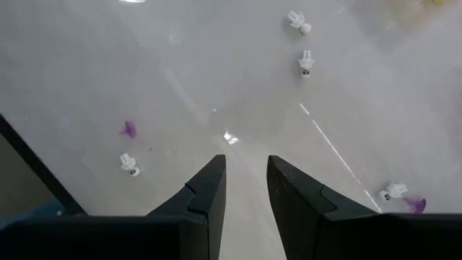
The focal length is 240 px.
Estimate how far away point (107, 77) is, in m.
0.322
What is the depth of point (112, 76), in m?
0.321
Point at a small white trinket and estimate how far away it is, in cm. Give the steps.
Pixel: (128, 162)
Opposite edges: (121, 156), (139, 173)
Apparent size = sqrt((139 - 121)**2 + (173 - 156)**2) = 25 px
Real size ~ 3.5 cm
Distance from the camera = focal length * real size / apparent size = 240 * 3.5 / 25 = 33.6 cm
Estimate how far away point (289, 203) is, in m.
0.082
